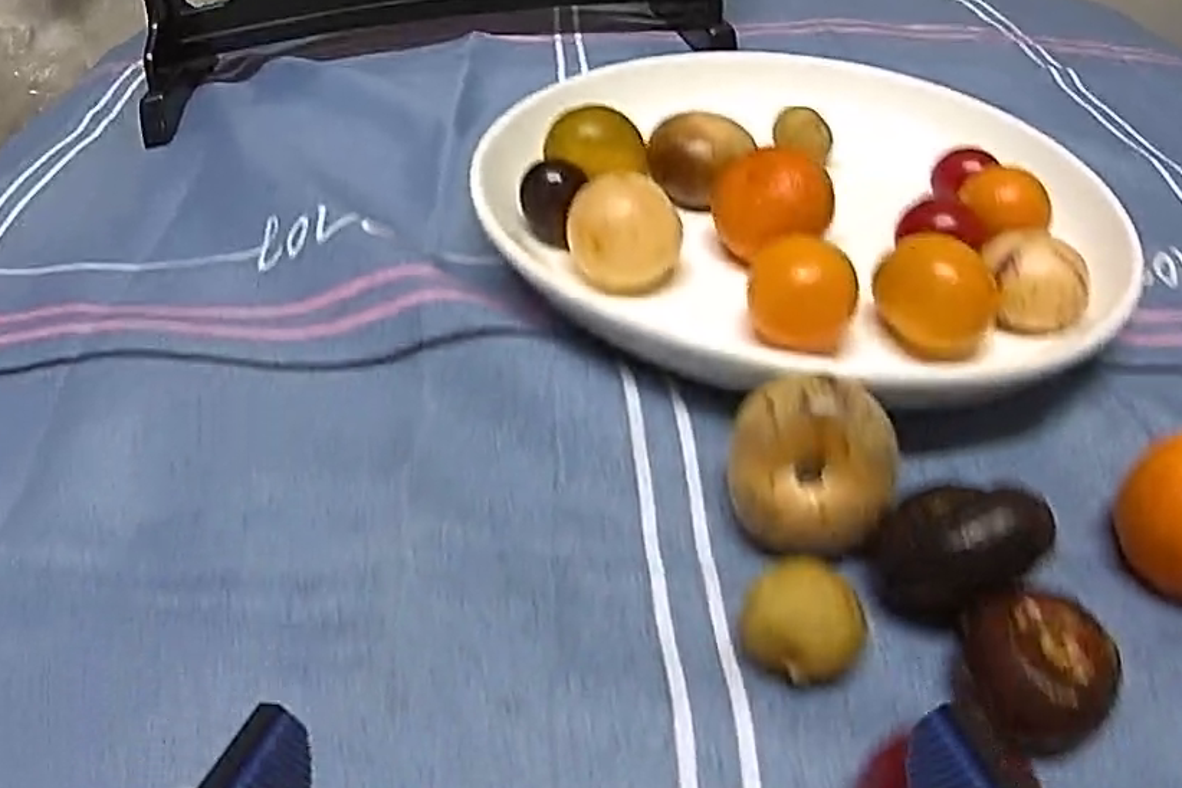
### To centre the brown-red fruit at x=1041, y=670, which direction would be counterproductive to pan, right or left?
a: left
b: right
a: left

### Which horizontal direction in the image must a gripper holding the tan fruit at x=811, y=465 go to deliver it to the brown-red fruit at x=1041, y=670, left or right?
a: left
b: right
b: right

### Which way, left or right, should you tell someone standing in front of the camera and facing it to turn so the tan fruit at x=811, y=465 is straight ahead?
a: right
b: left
b: left

